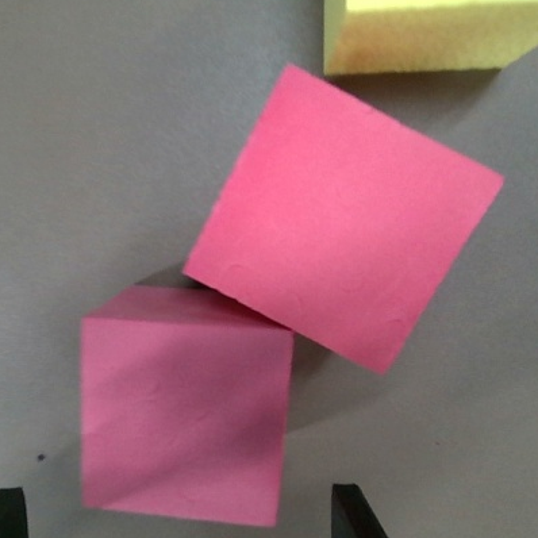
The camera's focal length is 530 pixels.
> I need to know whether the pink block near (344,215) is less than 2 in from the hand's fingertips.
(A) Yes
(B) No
(B) No
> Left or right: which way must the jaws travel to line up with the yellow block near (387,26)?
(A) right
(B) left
(A) right
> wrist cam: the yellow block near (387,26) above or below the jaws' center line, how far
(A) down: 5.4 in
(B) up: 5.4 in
(B) up: 5.4 in
